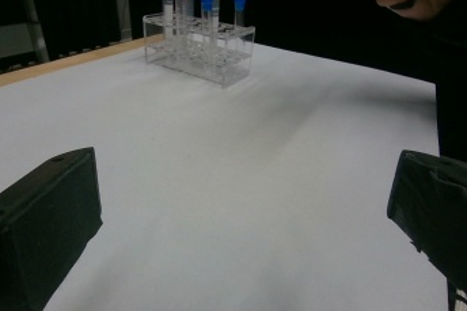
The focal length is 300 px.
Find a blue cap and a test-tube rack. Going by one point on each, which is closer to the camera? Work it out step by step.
Blue cap: pixel (207, 3), depth ≈ 39.2 cm
Test-tube rack: pixel (198, 50), depth ≈ 44.1 cm
Compare the depths: 39.2 < 44.1
Answer: blue cap
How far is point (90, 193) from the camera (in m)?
0.081
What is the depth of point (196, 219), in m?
0.219
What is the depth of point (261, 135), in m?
0.326
